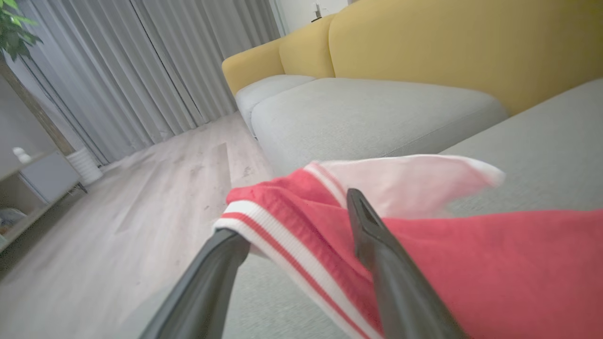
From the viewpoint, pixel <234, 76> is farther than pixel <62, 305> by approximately 1.468 meters.
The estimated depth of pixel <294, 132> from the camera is 0.727 meters.
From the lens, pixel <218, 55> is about 2.932 meters away.
